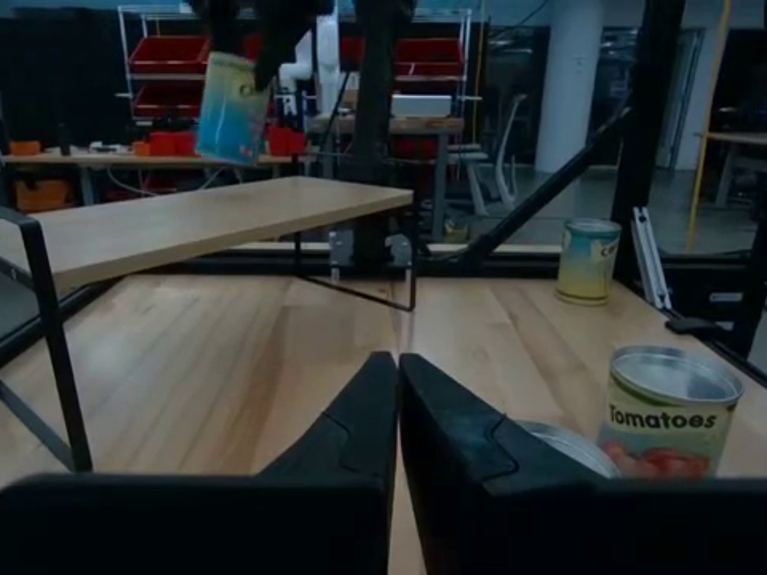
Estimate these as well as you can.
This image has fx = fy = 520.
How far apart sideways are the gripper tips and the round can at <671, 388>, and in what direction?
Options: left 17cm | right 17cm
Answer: right 17cm
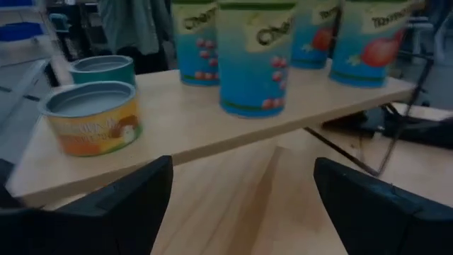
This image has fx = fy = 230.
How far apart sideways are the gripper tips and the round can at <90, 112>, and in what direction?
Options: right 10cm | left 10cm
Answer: left 10cm
